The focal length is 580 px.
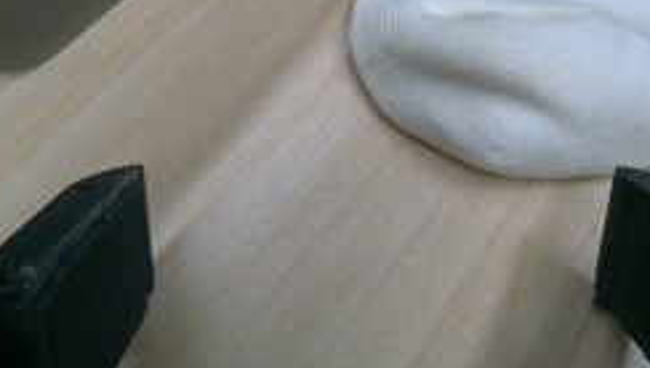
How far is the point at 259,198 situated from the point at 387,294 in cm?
3.0

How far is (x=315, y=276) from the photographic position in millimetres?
106

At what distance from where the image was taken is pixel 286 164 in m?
0.12

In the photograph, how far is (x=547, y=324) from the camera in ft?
0.34

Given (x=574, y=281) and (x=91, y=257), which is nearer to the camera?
(x=91, y=257)

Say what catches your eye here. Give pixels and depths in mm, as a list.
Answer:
- sock (574, 6): 120 mm

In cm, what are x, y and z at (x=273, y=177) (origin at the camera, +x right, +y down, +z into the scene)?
(-1.0, -0.1, 11.4)

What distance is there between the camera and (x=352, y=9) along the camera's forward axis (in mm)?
133

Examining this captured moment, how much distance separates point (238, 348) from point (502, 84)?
0.219 ft

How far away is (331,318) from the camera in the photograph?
103mm

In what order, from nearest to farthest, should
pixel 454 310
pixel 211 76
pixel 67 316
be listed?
pixel 67 316
pixel 454 310
pixel 211 76

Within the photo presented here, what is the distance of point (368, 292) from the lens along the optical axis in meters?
0.10

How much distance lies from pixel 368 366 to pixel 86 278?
5.0 centimetres

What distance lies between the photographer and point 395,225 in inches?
4.34

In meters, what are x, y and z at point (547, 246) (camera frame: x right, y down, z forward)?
(0.042, 0.012, 0.108)

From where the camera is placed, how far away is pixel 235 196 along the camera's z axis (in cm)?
11.3

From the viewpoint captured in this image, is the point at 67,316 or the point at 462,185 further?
the point at 462,185

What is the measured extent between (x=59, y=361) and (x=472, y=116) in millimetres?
81
